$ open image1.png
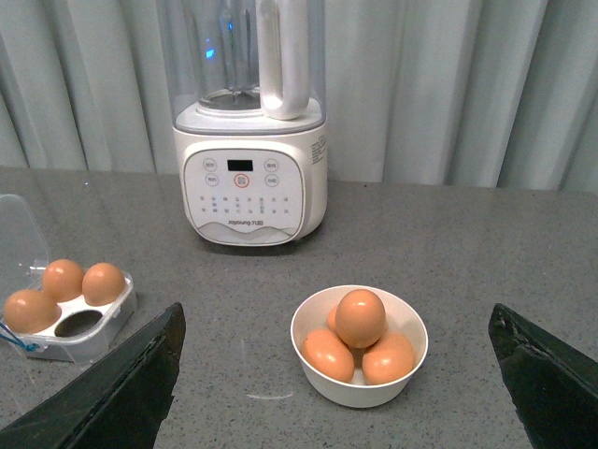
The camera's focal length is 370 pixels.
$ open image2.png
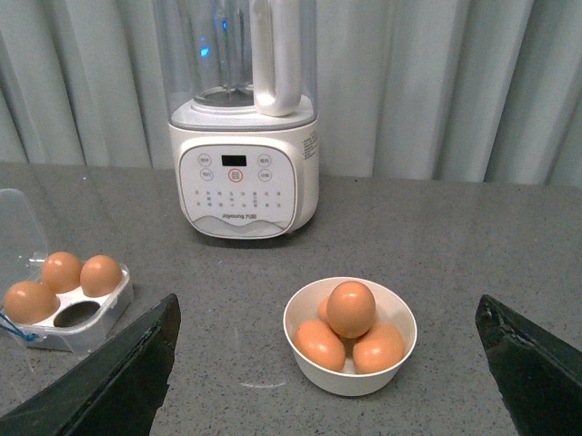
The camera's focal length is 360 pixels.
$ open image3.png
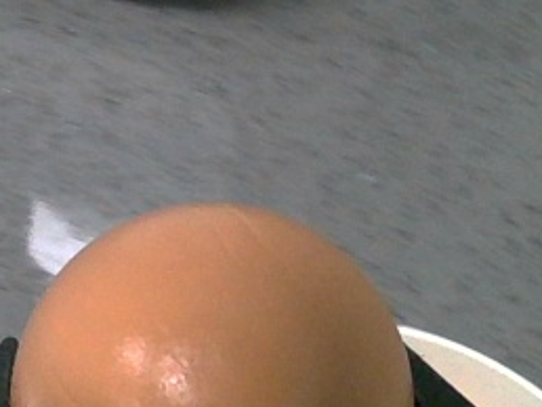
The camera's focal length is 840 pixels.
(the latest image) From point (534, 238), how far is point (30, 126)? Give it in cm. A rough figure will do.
Roughly 15 cm.
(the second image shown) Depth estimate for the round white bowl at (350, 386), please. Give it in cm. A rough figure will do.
It's about 29 cm away.
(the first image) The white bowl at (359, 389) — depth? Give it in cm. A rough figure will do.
Roughly 28 cm from the viewpoint.
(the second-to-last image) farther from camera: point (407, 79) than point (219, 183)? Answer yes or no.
Yes.
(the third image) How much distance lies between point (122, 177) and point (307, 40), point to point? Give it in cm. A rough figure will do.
I get 8 cm.
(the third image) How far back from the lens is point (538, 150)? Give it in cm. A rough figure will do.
About 27 cm.
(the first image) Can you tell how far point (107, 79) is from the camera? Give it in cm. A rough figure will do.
About 66 cm.
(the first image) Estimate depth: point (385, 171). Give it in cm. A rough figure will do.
Depth: 75 cm.
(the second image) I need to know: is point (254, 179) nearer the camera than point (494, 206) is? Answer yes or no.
Yes.
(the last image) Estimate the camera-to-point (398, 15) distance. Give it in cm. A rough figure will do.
Point (398, 15) sits about 29 cm away.
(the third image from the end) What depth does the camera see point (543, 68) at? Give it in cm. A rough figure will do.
Roughly 63 cm from the viewpoint.
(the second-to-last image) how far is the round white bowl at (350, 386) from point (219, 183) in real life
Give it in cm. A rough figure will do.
Approximately 28 cm.
